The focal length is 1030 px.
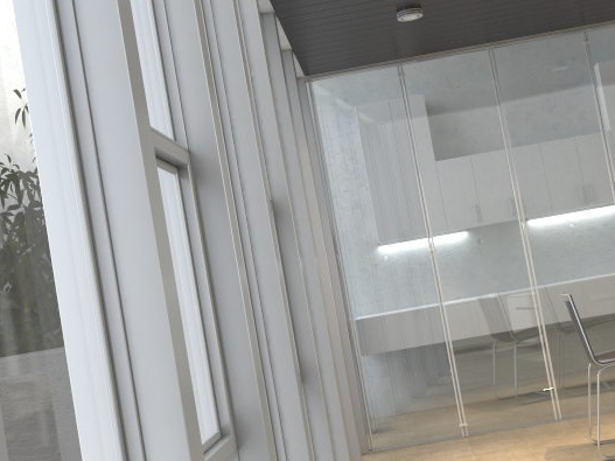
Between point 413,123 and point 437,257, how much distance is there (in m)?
0.97

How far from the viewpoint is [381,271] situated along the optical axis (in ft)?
24.0

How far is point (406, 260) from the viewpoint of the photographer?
729 centimetres

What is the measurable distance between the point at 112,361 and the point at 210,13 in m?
2.14

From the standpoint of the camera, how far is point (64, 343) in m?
1.64

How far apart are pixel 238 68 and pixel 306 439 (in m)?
1.34

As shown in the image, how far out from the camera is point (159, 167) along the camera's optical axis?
8.40 ft

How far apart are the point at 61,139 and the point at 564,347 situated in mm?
5911

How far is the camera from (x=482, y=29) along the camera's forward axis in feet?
22.3

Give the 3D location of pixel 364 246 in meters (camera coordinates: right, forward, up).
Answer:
(0.41, 7.34, -0.12)

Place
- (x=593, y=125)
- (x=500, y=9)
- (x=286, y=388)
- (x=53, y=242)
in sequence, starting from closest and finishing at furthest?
(x=53, y=242), (x=286, y=388), (x=500, y=9), (x=593, y=125)

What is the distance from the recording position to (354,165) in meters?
7.37

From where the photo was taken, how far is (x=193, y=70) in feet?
9.22

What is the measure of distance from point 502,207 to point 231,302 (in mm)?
4785

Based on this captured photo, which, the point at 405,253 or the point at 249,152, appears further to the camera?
the point at 405,253

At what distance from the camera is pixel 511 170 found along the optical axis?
7.29 metres

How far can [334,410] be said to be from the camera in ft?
17.9

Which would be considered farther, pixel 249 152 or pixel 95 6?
pixel 249 152

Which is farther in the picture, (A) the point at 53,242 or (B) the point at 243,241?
(B) the point at 243,241

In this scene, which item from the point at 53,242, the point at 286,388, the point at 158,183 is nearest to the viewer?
the point at 53,242

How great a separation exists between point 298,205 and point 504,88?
2.47 metres

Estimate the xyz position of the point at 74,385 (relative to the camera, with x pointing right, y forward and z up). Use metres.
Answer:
(-0.37, 1.65, -0.24)

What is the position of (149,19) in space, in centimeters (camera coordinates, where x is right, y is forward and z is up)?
(-42, 277, 56)
